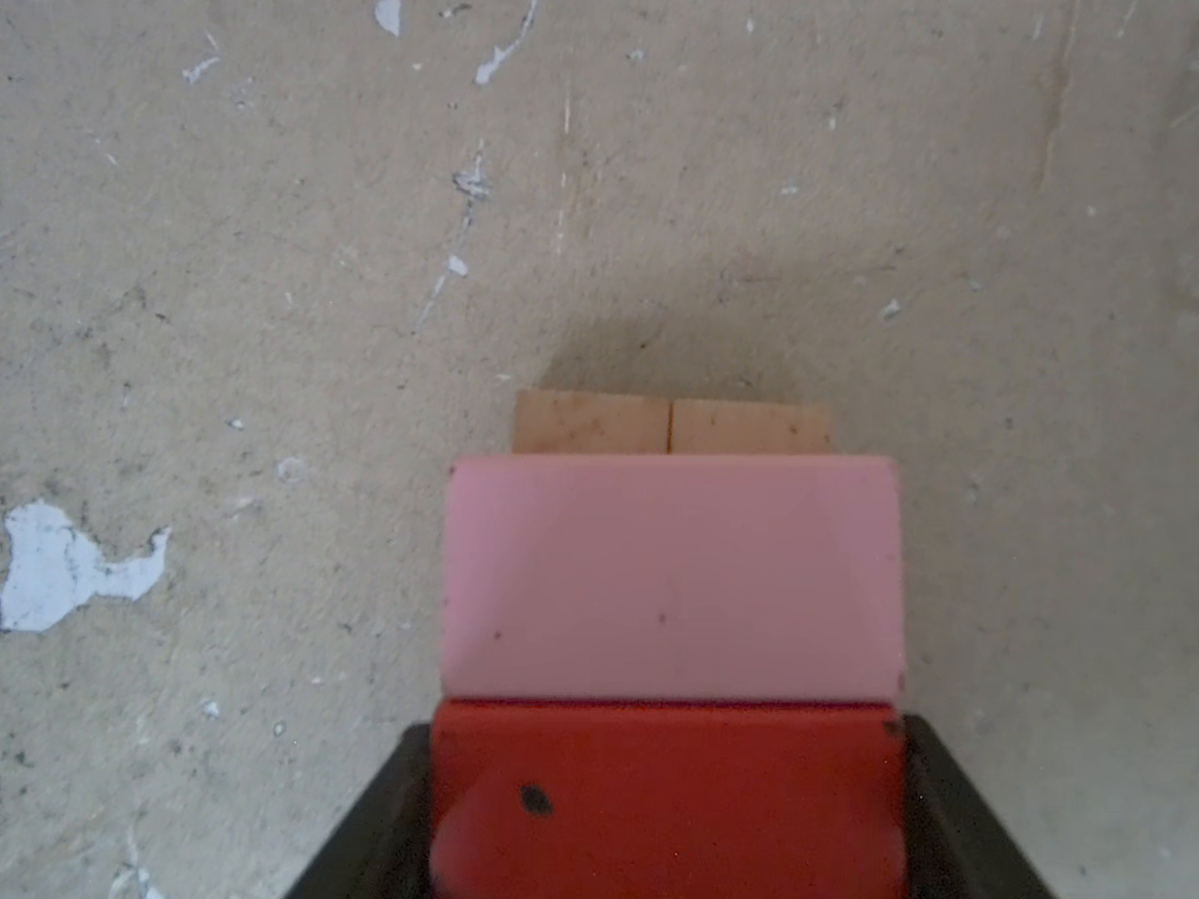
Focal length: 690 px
Estimate the actual length of the pink brick at column 672, row 579. Report lengths in mm.
It comes to about 60 mm.

Depth of the pink brick at column 672, row 579 from the viewer? Report lengths in mm.
Somewhere near 89 mm.

Give me the depth of the red brick at column 667, row 827. Report lengths in mm.
The depth is 85 mm.

